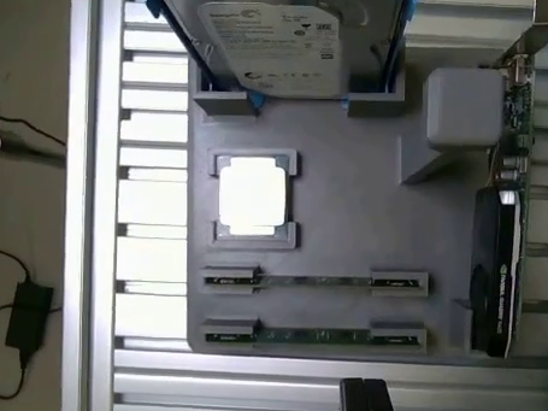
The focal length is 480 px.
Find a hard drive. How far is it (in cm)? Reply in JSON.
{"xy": [292, 30], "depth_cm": 21.5}
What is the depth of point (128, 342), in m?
0.338
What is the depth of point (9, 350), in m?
1.232
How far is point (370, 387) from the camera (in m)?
0.148
